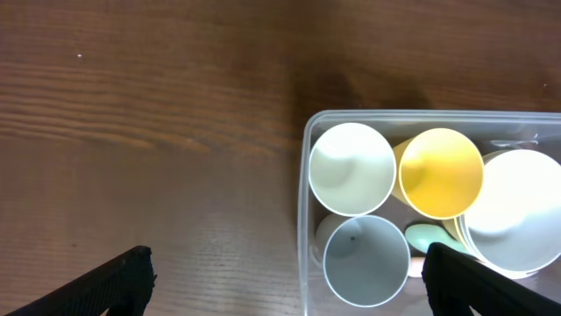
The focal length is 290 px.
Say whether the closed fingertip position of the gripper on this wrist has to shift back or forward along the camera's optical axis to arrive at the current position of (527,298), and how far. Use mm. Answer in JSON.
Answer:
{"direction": "back", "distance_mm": 37}

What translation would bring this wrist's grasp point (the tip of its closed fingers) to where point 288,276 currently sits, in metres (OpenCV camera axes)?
(0.008, 0.101, 0.228)

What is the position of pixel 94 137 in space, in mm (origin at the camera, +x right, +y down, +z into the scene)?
(-205, -23, 308)

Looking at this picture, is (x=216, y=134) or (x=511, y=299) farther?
(x=216, y=134)

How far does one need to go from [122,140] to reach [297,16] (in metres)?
0.24

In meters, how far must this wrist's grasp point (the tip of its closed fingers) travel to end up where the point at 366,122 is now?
0.18

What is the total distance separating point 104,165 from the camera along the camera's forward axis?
0.31m

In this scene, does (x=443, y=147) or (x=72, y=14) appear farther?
(x=72, y=14)

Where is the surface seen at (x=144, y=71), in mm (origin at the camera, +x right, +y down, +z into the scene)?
(-153, -96, 313)

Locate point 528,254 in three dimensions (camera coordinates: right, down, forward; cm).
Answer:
(25.0, 9.7, 28.7)

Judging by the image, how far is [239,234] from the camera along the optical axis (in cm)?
31.9

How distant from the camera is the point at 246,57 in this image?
1.055ft

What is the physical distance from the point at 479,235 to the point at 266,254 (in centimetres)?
24.0

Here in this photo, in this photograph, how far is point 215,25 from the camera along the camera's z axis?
12.56 inches

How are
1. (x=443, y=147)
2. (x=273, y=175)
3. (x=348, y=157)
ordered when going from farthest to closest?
(x=273, y=175)
(x=348, y=157)
(x=443, y=147)

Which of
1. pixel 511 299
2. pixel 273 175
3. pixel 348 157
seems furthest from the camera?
pixel 273 175

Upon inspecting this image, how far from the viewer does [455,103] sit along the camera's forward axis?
340mm

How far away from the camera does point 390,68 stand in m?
0.33

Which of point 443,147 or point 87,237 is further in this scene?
point 87,237

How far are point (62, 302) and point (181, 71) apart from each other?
0.955 ft

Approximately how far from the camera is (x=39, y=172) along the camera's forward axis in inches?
11.93

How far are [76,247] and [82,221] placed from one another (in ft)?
0.09

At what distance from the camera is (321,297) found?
0.31 meters

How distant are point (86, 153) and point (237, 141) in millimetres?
164

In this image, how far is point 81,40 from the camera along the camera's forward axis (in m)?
0.31

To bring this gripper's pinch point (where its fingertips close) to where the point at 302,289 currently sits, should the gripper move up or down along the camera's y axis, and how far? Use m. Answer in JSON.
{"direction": "down", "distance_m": 0.070}

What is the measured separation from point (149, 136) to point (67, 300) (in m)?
0.27
